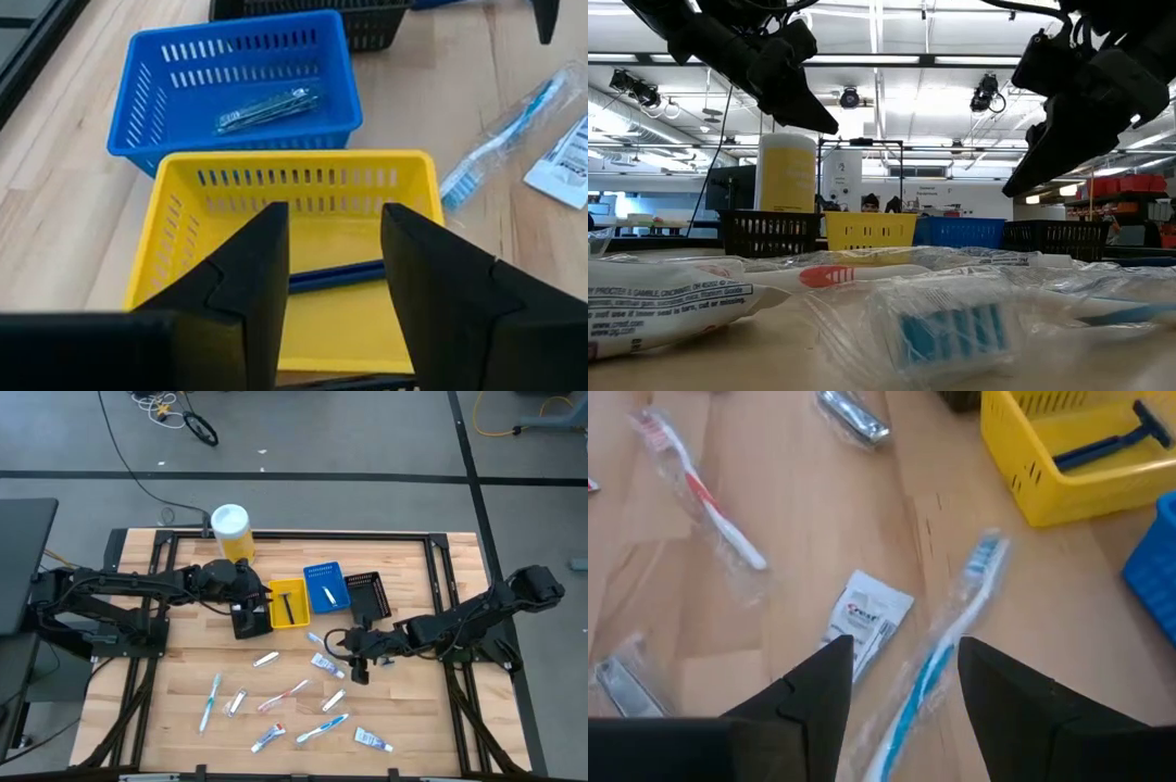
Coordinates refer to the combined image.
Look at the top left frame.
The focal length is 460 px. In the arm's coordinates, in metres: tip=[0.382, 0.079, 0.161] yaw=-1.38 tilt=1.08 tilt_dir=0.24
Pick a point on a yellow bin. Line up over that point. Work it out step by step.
Yellow bin: pixel (306, 248)
Spot straight below the gripper: (344, 368)
Error right in the picture ≈ -0.019 m
Error up in the picture ≈ 0.082 m
Picture right, in the arm's axes = (cos(yaw), sin(yaw)) = (cos(-1.38), sin(-1.38)) = (0.190, -0.982)
Picture up, in the arm's axes = (-sin(yaw), cos(yaw)) = (0.982, 0.190)
Move = error right × picture right + error up × picture up = -0.019 × (0.190, -0.982) + 0.082 × (0.982, 0.190) = (0.077, 0.034) m
New position = tip + move = (0.382, 0.079) + (0.077, 0.034) = (0.459, 0.113) m
Distance to move = √(0.077² + 0.034²) = 0.084 m
Already lined up (within 0.02 m)? 0.084 ≥ 0.02, so no
